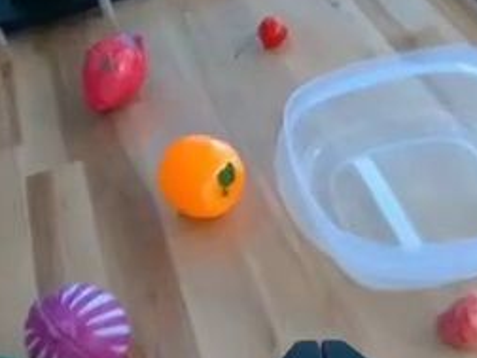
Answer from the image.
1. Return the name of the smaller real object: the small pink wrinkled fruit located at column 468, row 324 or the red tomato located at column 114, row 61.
small pink wrinkled fruit
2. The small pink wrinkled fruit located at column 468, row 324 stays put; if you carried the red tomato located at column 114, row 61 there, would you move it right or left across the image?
right
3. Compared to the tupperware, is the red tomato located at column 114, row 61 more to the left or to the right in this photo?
left
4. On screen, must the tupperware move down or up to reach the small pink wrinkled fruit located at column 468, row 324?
down
